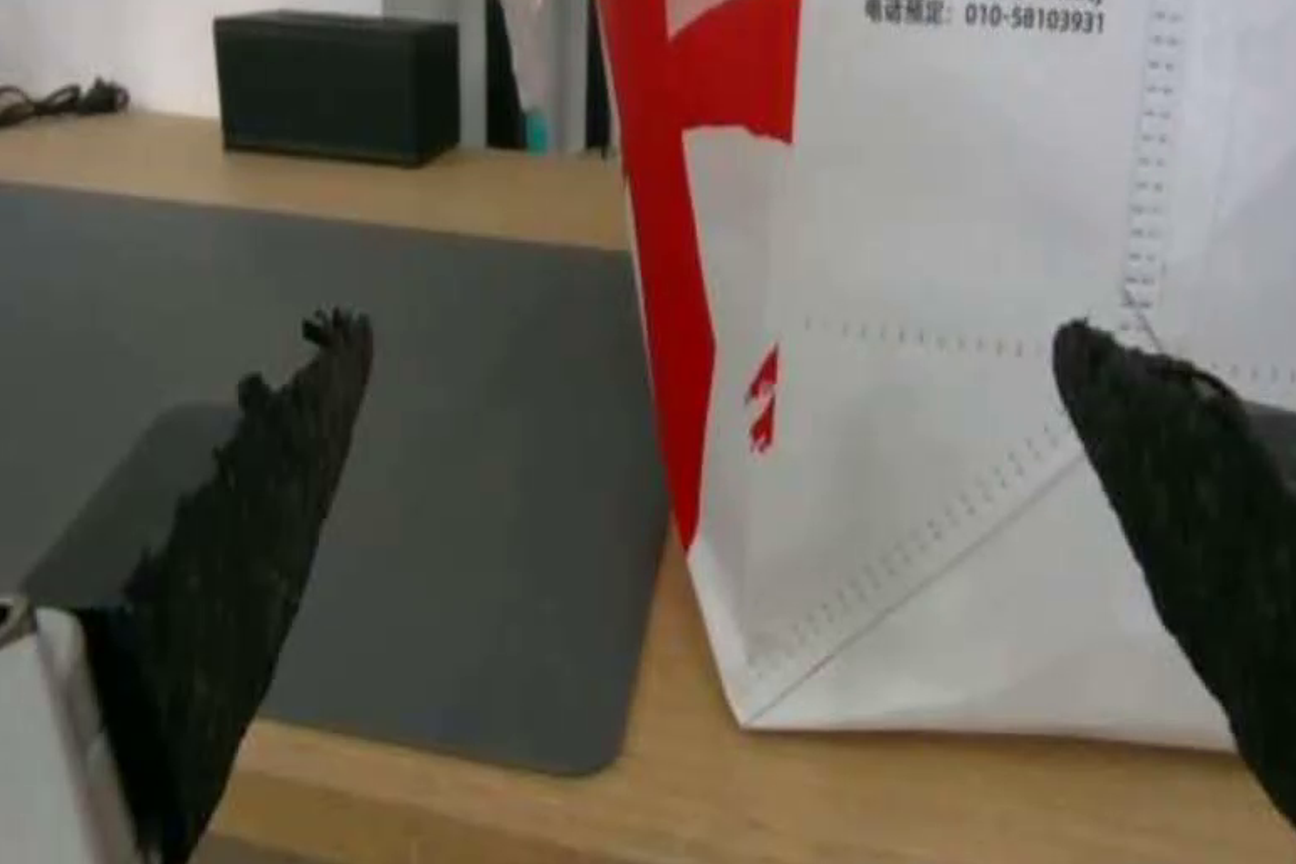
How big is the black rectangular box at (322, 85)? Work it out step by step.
Real size ≈ 22.5 cm
Edges: (219, 77), (459, 97)
Apparent size = √((459 - 219)² + (97 - 77)²) = 241 px
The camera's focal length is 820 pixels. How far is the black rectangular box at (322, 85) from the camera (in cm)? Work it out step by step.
Distance from the camera = focal length · real size / apparent size = 820 · 22.5 / 241 = 76.6 cm
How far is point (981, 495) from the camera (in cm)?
22.4
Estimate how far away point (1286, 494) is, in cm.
8.1
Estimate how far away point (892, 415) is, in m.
0.22
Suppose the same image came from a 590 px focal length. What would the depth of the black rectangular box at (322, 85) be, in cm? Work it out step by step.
Distance from the camera = focal length · real size / apparent size = 590 · 22.5 / 241 = 55.1 cm
